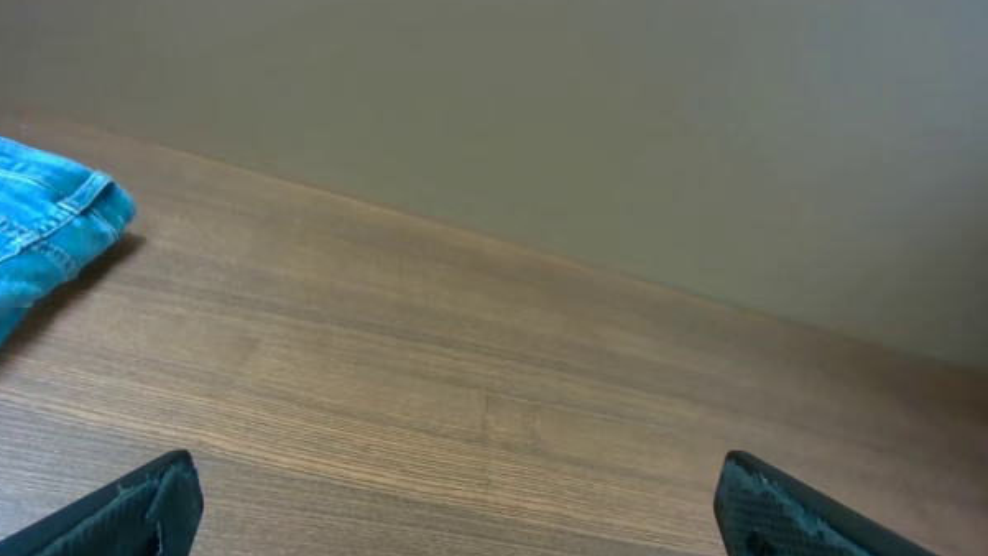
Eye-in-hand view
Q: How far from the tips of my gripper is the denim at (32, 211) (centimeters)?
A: roughly 35.3 cm
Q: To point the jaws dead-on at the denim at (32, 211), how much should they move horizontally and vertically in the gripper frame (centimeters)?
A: 26.1 cm left, 2.7 cm down
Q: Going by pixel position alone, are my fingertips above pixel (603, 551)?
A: yes
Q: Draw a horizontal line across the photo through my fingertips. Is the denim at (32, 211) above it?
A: yes
